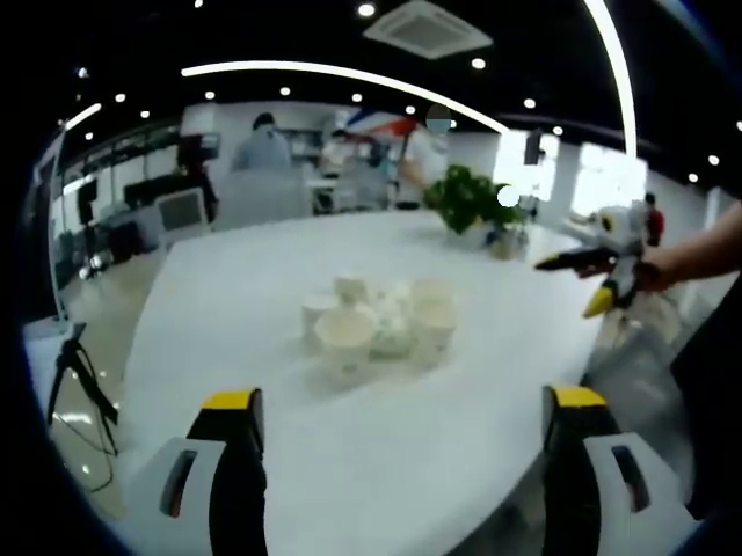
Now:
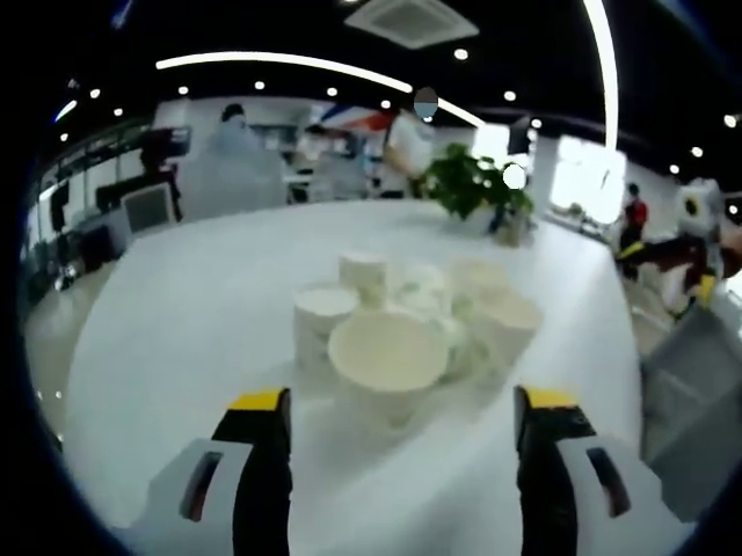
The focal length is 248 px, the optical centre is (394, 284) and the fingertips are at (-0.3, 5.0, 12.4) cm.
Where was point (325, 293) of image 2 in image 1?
[319, 297]
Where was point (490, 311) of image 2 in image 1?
[422, 314]
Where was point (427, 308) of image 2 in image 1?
[388, 310]
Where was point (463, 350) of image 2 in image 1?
[402, 339]
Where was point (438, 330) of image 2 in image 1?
[383, 325]
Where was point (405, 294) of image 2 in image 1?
[377, 300]
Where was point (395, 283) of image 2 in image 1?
[373, 291]
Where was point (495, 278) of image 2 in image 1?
[443, 292]
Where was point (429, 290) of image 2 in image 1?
[393, 298]
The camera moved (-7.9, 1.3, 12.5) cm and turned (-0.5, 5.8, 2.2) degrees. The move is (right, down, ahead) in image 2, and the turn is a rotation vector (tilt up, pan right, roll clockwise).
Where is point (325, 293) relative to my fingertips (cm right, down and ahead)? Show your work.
In image 1: (319, 297)
Lens distortion: small
With the camera's turn undone = (319, 297) rotated by (0.5, -5.8, -2.2) degrees = (291, 299)
Disparity in x = 291 - 325 = -34 px
Pixels from centre = 291 - 394 = -103 px
Depth = (focal length · move right - pixels from centre · move ahead) / disparity = (248 · (-7.9) - (-103) · 12.5) / (-34) = (-1959.2 - (-1287.5)) / (-34) = -671.7 / (-34) = 19.8 cm
Right of the camera = (x - centre x) · depth / focal length = (325 - 394) · 19.8 / 248 = -5.5 cm
Down from the camera = (y - centre y) · depth / focal length = (293 - 284) · 19.8 / 248 = 0.7 cm
Offset = (right, down, depth) - fingertips = (-5.5, 0.7, 19.8) - (-0.3, 5.0, 12.4) = (-5.2, -4.3, 7.4) cm
Would the fingertips close on that exact spot? no
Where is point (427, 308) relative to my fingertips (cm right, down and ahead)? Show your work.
In image 1: (388, 310)
Lens distortion: small
With the camera's turn undone = (388, 310) rotated by (0.5, -5.8, -2.2) degrees = (364, 309)
Disparity in x = 364 - 427 = -63 px
Pixels from centre = 364 - 394 = -30 px
Depth = (focal length · move right - pixels from centre · move ahead) / disparity = (248 · (-7.9) - (-30) · 12.5) / (-63) = (-1959.2 - (-375)) / (-63) = -1584.2 / (-63) = 25.1 cm
Right of the camera = (x - centre x) · depth / focal length = (427 - 394) · 25.1 / 248 = 3.3 cm
Down from the camera = (y - centre y) · depth / focal length = (308 - 284) · 25.1 / 248 = 2.4 cm
Offset = (right, down, depth) - fingertips = (3.3, 2.4, 25.1) - (-0.3, 5.0, 12.4) = (3.6, -2.6, 12.7) cm
Would the fingertips close on that exact spot? no
